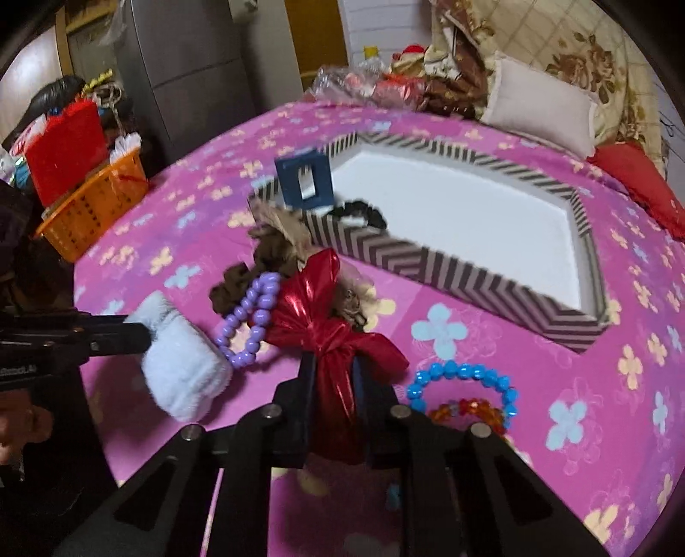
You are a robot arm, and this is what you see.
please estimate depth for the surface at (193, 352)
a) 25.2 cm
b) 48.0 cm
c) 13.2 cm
c
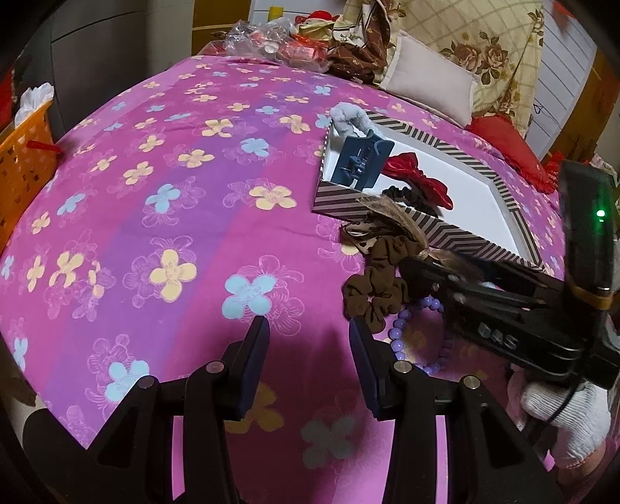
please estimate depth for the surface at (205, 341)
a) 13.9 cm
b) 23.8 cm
a
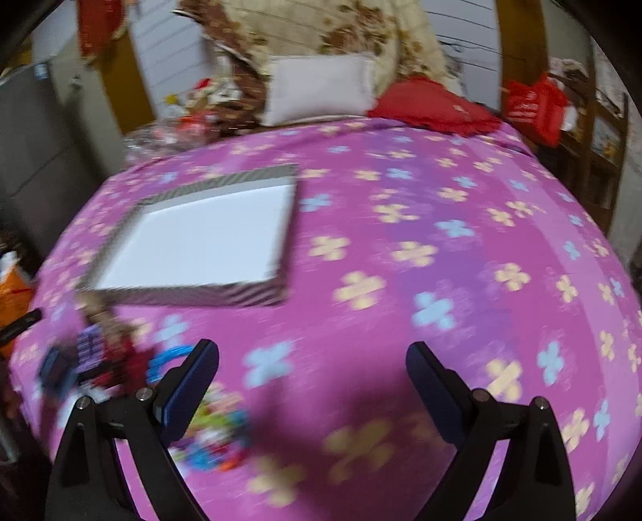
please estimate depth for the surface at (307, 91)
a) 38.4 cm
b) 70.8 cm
b
